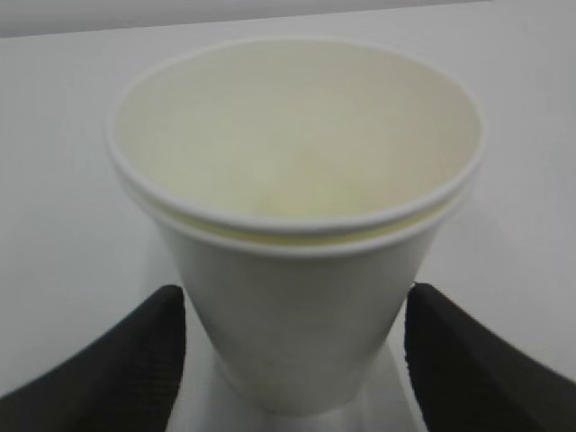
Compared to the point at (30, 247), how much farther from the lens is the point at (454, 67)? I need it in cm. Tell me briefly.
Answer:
The point at (454, 67) sits deeper in the scene than the point at (30, 247), by 11.6 cm.
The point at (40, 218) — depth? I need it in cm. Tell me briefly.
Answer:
The distance from the camera to the point at (40, 218) is 18.7 cm.
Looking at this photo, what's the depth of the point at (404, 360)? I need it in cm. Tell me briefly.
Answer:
From where the picture was taken, the point at (404, 360) is about 13.5 cm away.
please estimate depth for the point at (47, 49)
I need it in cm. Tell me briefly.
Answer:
From the viewpoint of this photo, the point at (47, 49) is 32.8 cm away.
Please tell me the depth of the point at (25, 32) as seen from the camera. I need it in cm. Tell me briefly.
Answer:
The z-distance from the camera to the point at (25, 32) is 37.4 cm.
